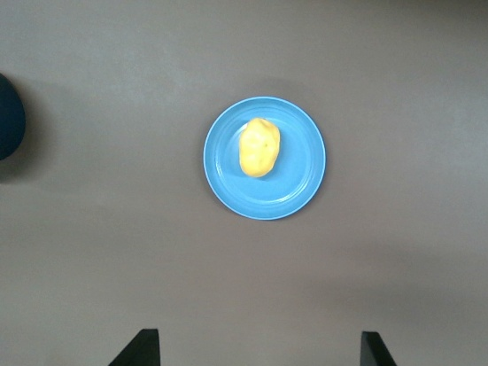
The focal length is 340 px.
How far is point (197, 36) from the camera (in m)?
0.548
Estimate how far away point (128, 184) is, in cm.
59.4
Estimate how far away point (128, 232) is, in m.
0.611
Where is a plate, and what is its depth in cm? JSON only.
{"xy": [276, 195], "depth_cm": 59.2}
